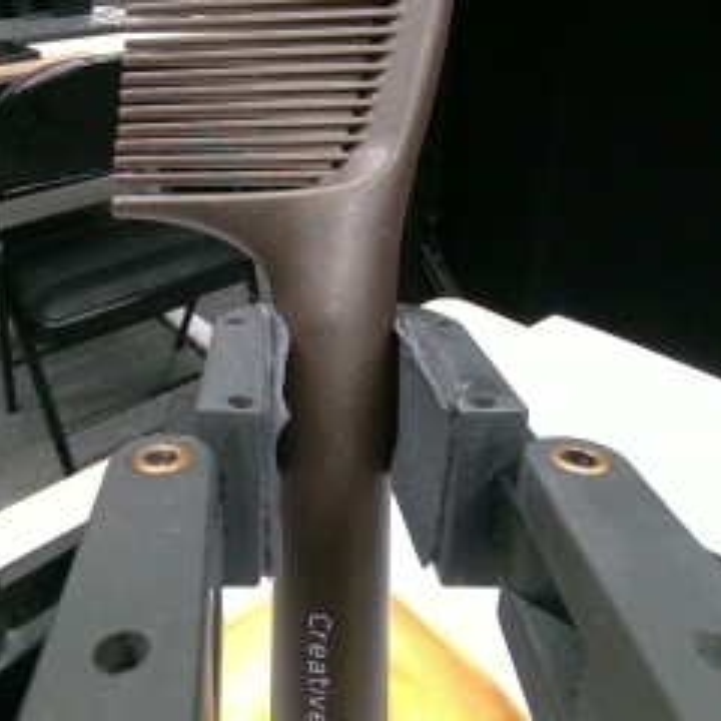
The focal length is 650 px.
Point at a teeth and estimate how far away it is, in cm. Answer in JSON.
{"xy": [253, 79], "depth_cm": 10.0}
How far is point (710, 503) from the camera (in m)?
0.334
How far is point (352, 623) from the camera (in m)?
0.105
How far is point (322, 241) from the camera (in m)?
0.098
